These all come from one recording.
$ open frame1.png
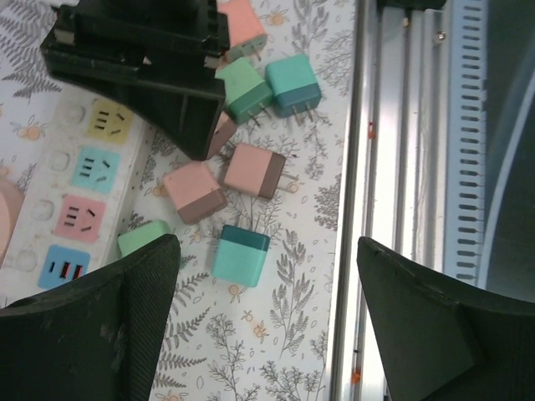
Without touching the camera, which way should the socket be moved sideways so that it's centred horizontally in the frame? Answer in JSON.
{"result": "right"}

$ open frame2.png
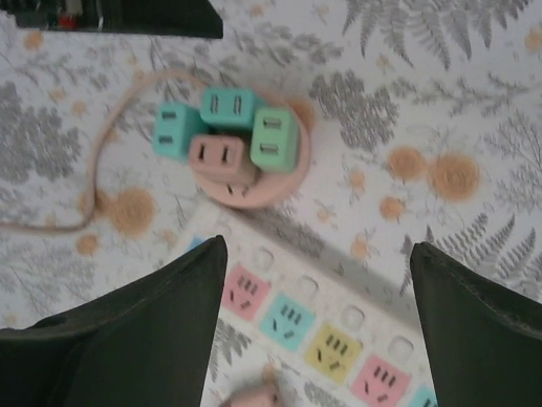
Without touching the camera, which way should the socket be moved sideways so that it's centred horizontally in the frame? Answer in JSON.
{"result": "left"}

